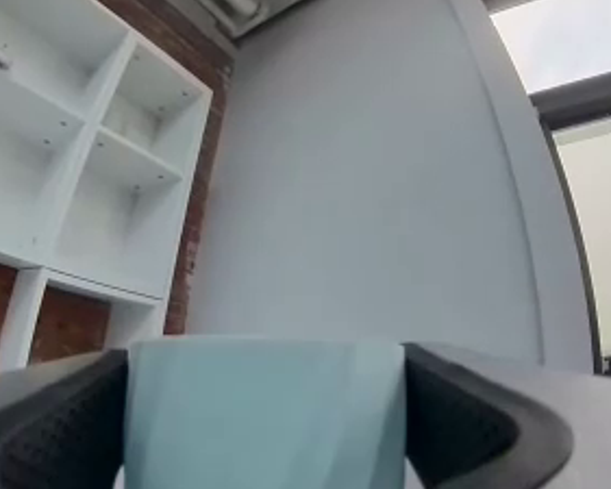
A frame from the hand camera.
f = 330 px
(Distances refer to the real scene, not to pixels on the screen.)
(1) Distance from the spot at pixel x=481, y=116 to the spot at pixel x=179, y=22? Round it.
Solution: 132 centimeters
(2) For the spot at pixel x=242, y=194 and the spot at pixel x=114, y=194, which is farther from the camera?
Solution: the spot at pixel x=242, y=194
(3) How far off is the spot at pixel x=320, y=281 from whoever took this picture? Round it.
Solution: 90 centimeters
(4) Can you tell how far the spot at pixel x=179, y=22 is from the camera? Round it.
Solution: 121 centimeters
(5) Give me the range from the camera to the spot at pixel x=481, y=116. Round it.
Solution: 78 centimeters
